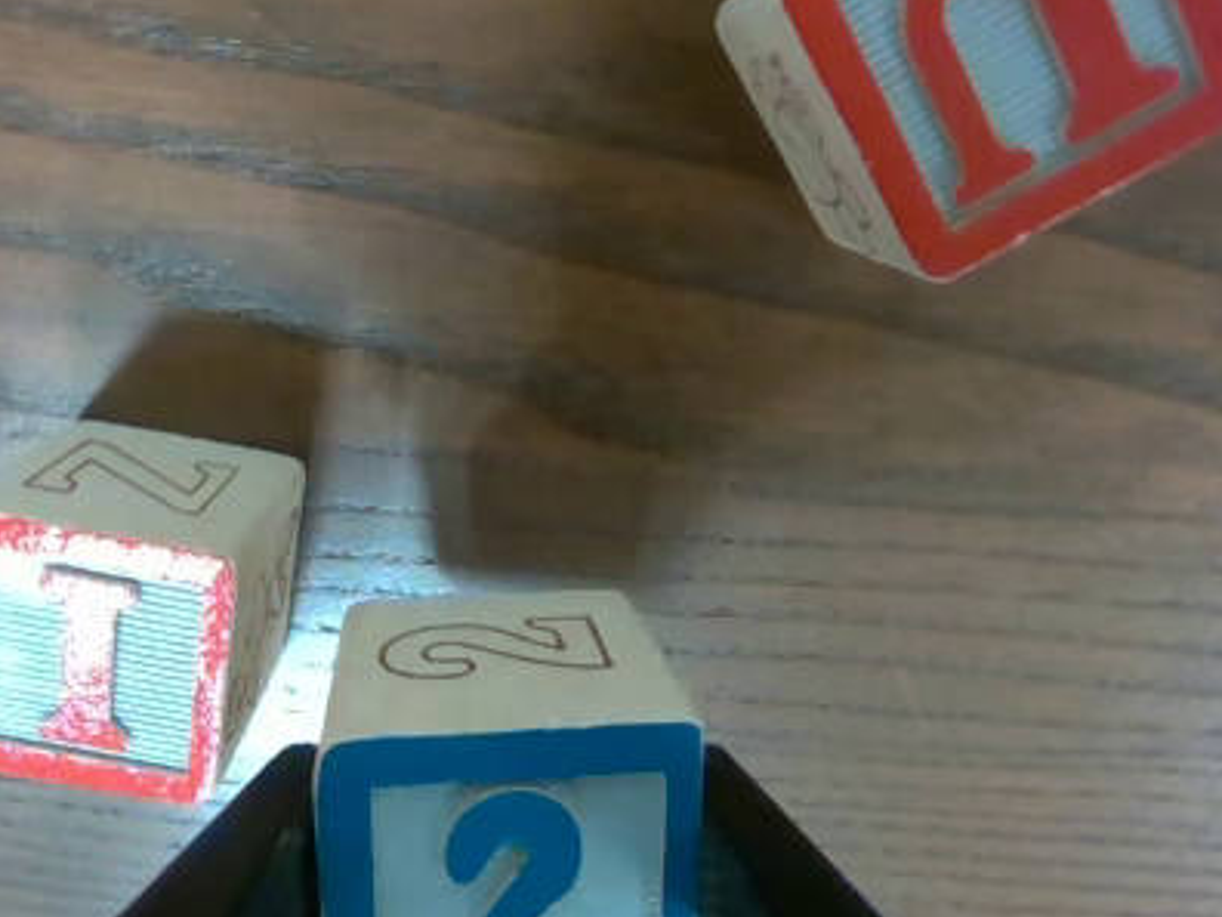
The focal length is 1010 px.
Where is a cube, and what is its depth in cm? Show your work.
Location: (510, 754)
Opposite edges: (316, 796), (698, 796)
Apparent size = 698 - 316 = 382 px
Actual size ≈ 2.9 cm
Depth = focal length × actual size / apparent size = 1010 × 2.9 / 382 = 7.7 cm
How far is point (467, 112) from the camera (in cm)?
11.2
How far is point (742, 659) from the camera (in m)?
0.131
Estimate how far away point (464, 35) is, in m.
0.109
